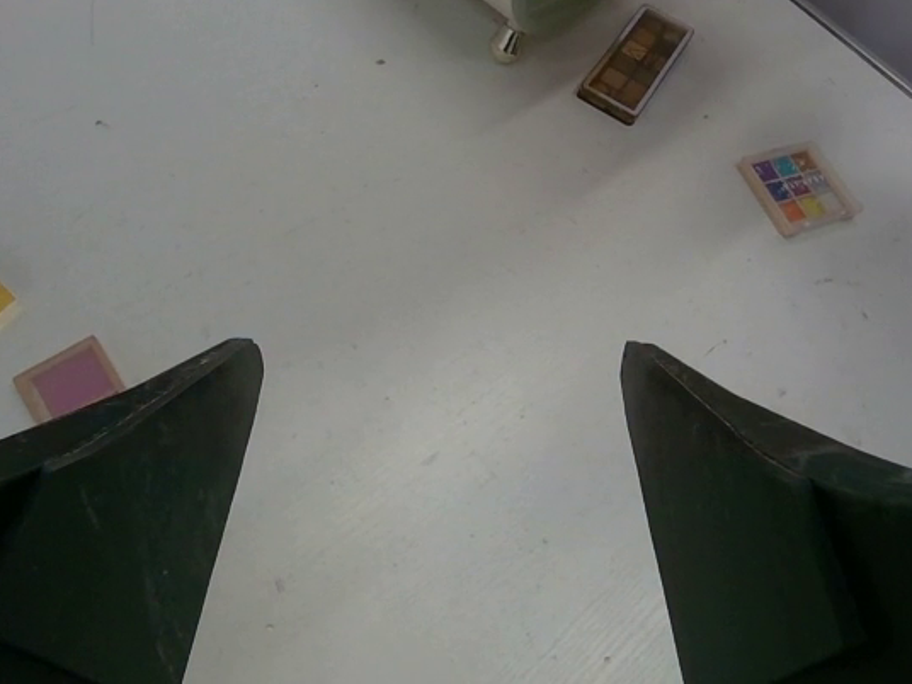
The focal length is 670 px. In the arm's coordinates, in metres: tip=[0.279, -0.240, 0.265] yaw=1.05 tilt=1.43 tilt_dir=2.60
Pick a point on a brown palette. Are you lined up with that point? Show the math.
Brown palette: pixel (620, 87)
Going straight down, the gripper lands at: (380, 547)
Error right in the image: about 0.167 m
Error up in the image: about 0.350 m
Image right, in the arm's axes = (cos(yaw), sin(yaw)) = (cos(1.05), sin(1.05)) = (0.498, 0.867)
Image up, in the arm's axes = (-sin(yaw), cos(yaw)) = (-0.867, 0.498)
Move = error right * image right + error up * image up = 0.167 * (0.498, 0.867) + 0.350 * (-0.867, 0.498) = (-0.220, 0.319) m
Target = tip + move = (0.279, -0.240) + (-0.220, 0.319) = (0.059, 0.079) m
Distance to move = sqrt((-0.220)^2 + 0.319^2) = 0.388 m
Lined up (within 0.02 m)? 0.388 >= 0.02, so no
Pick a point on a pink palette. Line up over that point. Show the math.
Pink palette: pixel (75, 378)
Going straight down, the gripper lands at: (380, 547)
Error right in the image: about -0.177 m
Error up in the image: about 0.082 m
Image right, in the arm's axes = (cos(yaw), sin(yaw)) = (cos(1.05), sin(1.05)) = (0.498, 0.867)
Image up, in the arm's axes = (-sin(yaw), cos(yaw)) = (-0.867, 0.498)
Move = error right * image right + error up * image up = -0.177 * (0.498, 0.867) + 0.082 * (-0.867, 0.498) = (-0.159, -0.113) m
Target = tip + move = (0.279, -0.240) + (-0.159, -0.113) = (0.120, -0.353) m
Distance to move = sqrt((-0.159)^2 + (-0.113)^2) = 0.195 m
Lined up to begin with (within 0.02 m)? 0.195 >= 0.02, so no
